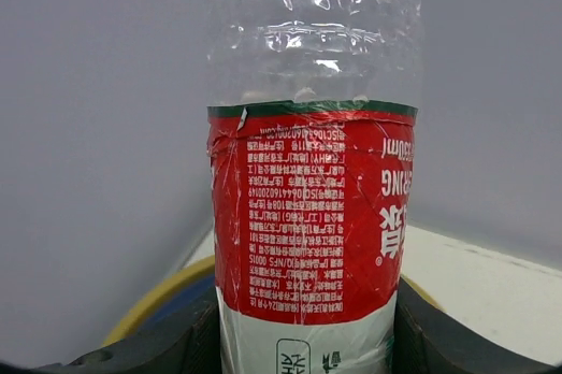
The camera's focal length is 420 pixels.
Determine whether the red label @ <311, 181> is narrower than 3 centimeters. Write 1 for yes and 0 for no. 0
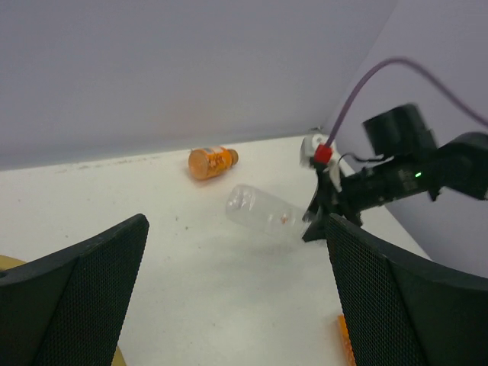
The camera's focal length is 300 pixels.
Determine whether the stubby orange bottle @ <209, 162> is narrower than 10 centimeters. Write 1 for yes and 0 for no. 1
